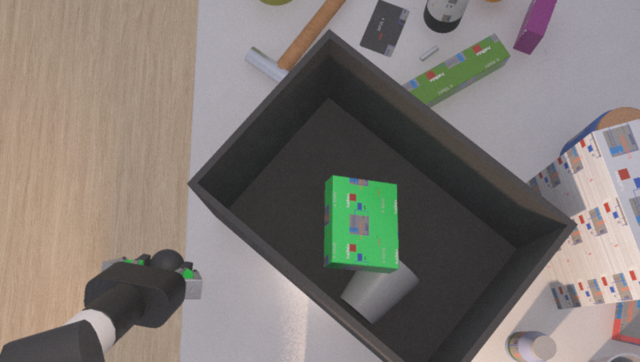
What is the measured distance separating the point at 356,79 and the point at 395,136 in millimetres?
123

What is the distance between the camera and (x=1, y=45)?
68.86 inches

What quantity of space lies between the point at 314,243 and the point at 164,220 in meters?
0.722

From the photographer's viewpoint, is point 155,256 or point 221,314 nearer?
point 155,256

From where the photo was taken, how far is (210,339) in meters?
0.995

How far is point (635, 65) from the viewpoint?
1086mm

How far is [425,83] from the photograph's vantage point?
40.84 inches

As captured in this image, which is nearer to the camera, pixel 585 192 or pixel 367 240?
pixel 585 192

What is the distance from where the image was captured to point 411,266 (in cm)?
101.4

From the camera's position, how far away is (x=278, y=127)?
3.132 feet

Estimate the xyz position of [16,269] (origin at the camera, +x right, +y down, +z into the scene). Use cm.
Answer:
(-71.0, 20.7, 162.3)

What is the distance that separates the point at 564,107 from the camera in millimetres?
1071

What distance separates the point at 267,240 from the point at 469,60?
0.404m

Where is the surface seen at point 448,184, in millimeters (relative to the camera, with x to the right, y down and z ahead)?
(185, 5, 1000)

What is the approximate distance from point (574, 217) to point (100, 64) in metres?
1.279

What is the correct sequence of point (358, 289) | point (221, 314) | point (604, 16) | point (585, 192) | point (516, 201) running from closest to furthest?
point (585, 192) < point (516, 201) < point (358, 289) < point (221, 314) < point (604, 16)

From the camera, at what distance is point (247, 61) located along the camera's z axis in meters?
1.074

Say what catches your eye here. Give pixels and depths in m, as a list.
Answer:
- cup (377, 292): 0.931 m
- box (601, 215): 0.782 m
